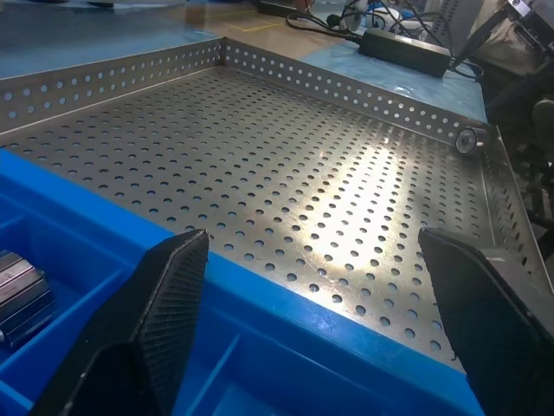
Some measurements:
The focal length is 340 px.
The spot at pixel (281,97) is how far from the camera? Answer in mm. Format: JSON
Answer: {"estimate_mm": 459}
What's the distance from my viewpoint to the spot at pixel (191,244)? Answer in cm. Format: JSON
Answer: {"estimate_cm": 9.2}
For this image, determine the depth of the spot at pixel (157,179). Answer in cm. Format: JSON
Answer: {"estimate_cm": 25.7}
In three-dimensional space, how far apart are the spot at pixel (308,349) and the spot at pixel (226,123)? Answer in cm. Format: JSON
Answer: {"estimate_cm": 28.7}
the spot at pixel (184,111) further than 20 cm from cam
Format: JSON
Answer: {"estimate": true}
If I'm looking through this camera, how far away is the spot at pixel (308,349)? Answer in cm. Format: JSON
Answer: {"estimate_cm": 11.9}
